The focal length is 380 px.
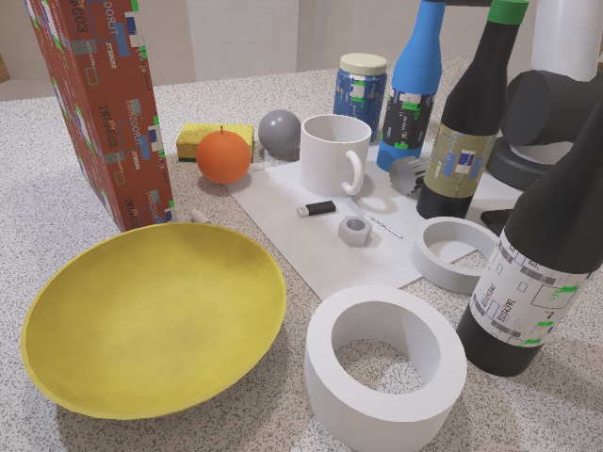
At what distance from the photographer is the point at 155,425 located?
0.863 feet

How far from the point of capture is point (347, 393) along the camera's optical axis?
0.238 meters

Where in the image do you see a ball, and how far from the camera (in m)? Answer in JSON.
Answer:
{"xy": [280, 132], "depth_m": 0.539}

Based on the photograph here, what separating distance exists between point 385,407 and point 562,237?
14.5 cm

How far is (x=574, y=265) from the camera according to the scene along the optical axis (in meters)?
0.232

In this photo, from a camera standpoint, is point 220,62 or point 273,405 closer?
point 273,405

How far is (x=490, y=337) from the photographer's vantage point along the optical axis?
0.291m

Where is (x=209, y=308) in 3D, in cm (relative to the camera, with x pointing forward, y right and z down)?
(34.0, -8.1, 7.3)

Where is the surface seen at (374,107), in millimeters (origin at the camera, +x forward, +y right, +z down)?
(582, 111, -179)

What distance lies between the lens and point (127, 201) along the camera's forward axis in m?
0.377

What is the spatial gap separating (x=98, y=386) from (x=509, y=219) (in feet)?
1.003

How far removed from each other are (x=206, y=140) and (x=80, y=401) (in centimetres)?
31.7

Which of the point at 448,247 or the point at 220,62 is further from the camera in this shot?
the point at 220,62

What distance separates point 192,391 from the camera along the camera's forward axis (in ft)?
0.883

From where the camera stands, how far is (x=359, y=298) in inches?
11.80

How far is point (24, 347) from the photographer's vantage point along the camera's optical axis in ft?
0.826

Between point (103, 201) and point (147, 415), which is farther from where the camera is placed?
point (103, 201)

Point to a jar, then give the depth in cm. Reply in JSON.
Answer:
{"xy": [361, 88], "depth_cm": 55.9}

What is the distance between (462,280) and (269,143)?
31.9 centimetres

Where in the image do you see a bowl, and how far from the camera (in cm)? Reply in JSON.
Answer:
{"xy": [154, 320], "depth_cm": 32.7}
